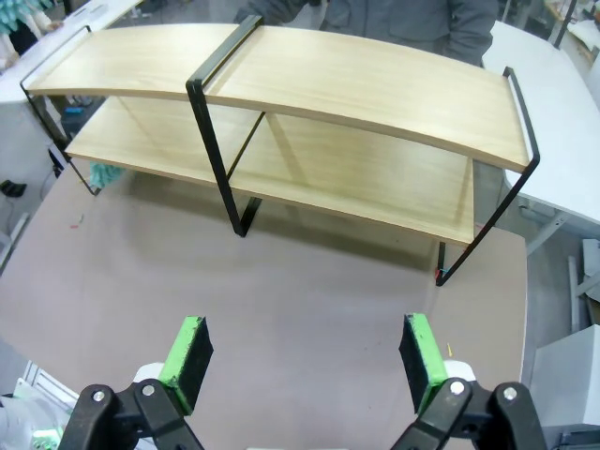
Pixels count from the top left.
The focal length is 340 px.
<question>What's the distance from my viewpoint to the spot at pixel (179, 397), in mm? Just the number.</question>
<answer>106</answer>
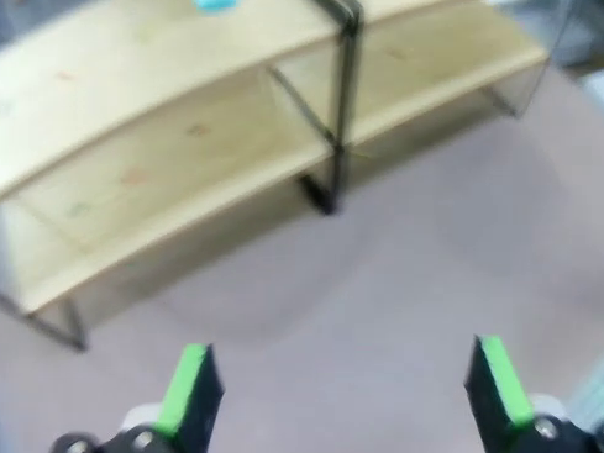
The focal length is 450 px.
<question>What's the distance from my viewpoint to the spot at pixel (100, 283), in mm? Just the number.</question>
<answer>615</answer>
